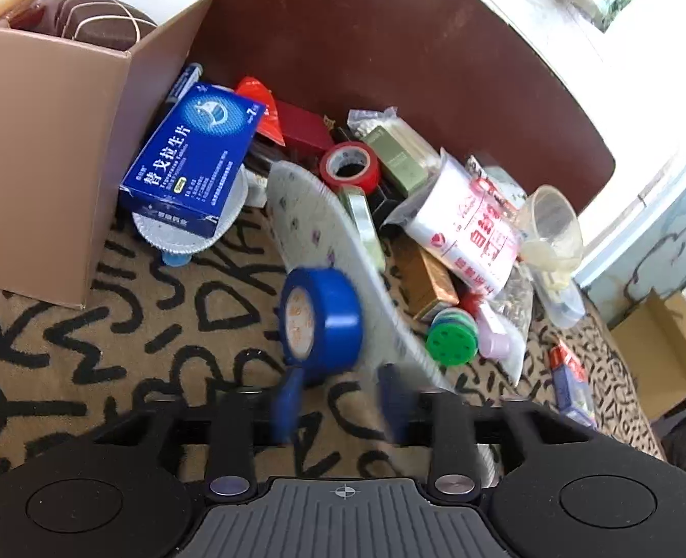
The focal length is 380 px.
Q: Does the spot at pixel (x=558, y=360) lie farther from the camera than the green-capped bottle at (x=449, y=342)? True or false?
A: true
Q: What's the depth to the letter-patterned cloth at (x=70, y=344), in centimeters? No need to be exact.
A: around 13 cm
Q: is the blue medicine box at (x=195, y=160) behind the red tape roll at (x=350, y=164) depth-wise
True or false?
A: false
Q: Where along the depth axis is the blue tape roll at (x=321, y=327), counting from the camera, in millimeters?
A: around 152 mm
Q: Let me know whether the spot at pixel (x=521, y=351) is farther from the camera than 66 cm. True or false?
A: false
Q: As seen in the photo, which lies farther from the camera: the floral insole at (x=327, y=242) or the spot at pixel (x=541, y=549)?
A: the floral insole at (x=327, y=242)
